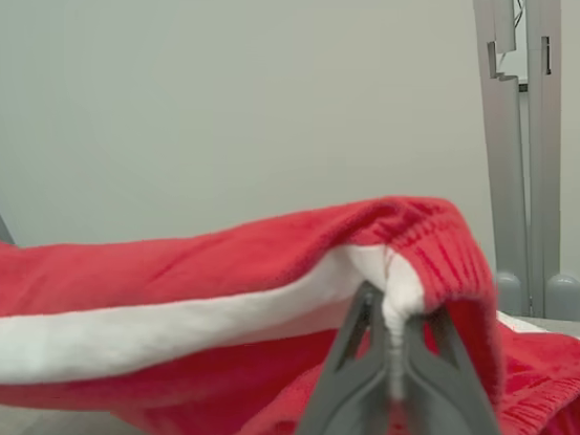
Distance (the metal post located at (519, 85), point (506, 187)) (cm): 11.0
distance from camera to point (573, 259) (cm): 53.8
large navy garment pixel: Large navy garment not visible
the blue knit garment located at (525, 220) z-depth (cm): Not in frame
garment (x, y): (73, 294)
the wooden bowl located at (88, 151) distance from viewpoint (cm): Not in this picture
